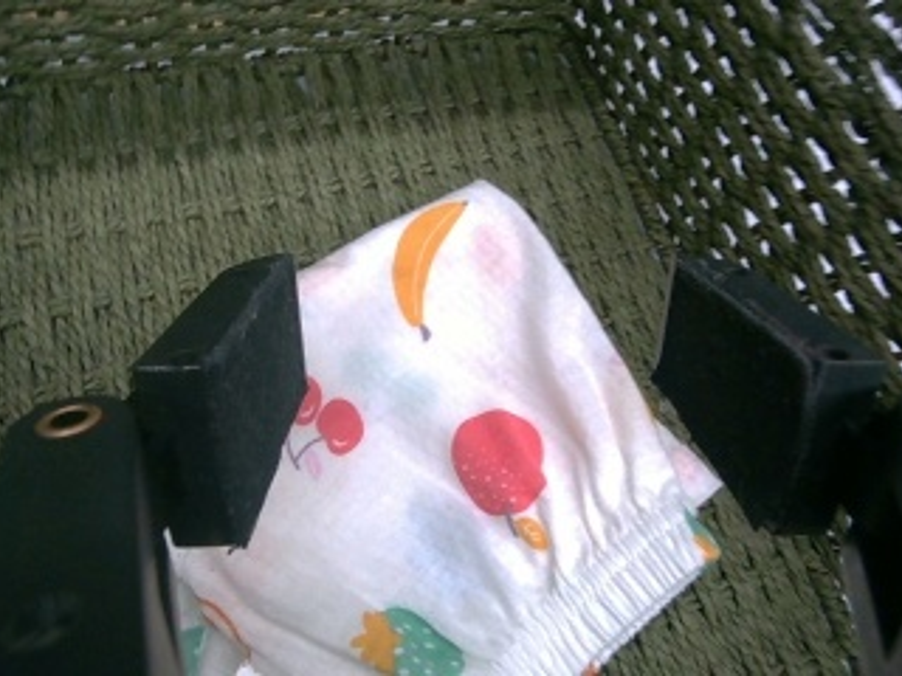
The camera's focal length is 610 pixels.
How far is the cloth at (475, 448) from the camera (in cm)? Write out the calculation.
Real span: about 13.1 cm
Endpoints: (221, 630), (616, 349)
Apparent span = sqrt((616 - 221)^2 + (630 - 349)^2) = 485 px
Depth = focal length * real span / apparent span = 610 * 13.1 / 485 = 16.5 cm
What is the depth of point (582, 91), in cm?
26.1
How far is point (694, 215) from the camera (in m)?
0.220
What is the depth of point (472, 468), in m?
0.174
